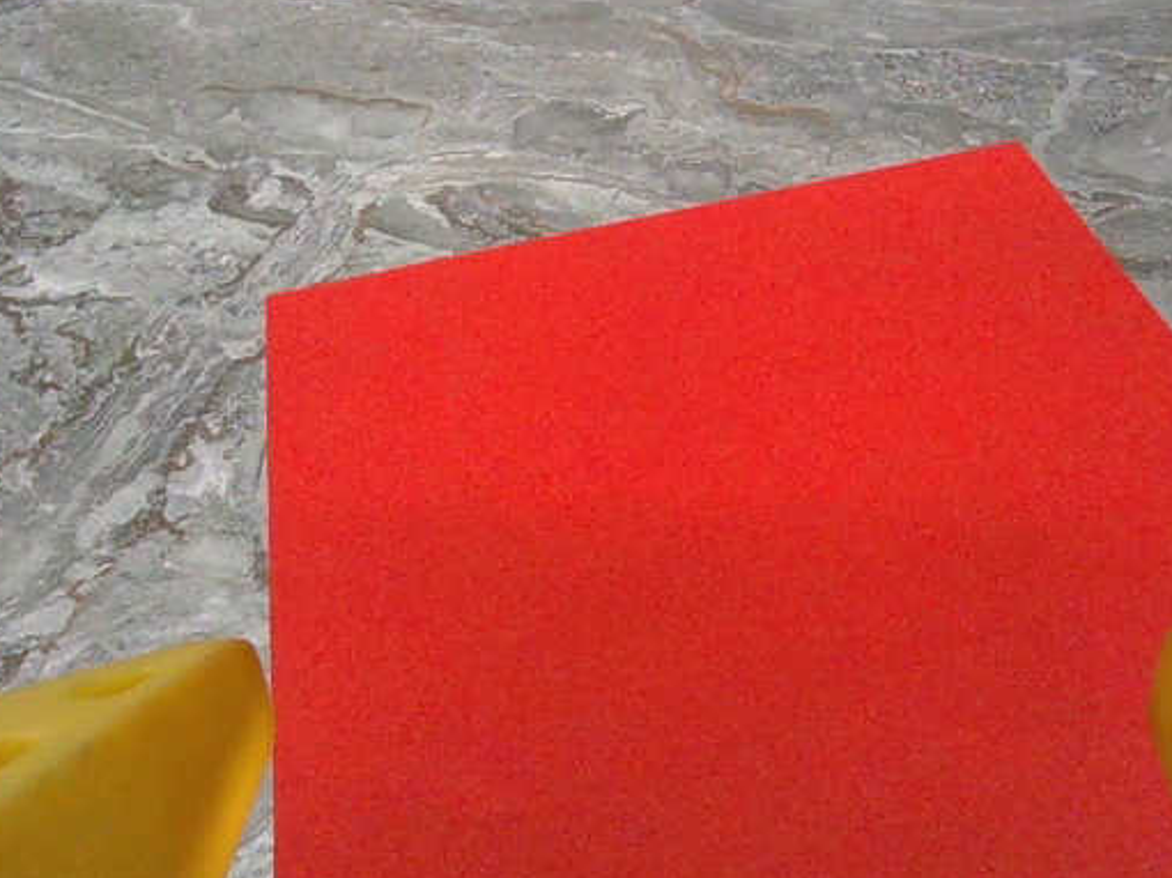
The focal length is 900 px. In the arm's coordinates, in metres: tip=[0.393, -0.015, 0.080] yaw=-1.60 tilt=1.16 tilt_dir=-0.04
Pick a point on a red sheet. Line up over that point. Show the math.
Red sheet: pixel (754, 543)
Spot straight below the gripper: (709, 819)
Error right in the image: about 0.009 m
Error up in the image: about 0.046 m
Image right, in the arm's axes = (cos(yaw), sin(yaw)) = (cos(-1.60), sin(-1.60)) = (-0.029, -1.000)
Image up, in the arm's axes = (-sin(yaw), cos(yaw)) = (1.000, -0.029)
Move = error right * image right + error up * image up = 0.009 * (-0.029, -1.000) + 0.046 * (1.000, -0.029) = (0.046, -0.010) m
Target = tip + move = (0.393, -0.015) + (0.046, -0.010) = (0.439, -0.025) m
Distance to move = sqrt(0.046^2 + (-0.010)^2) = 0.047 m
Lined up to begin with (within 0.02 m)? 0.047 >= 0.02, so no
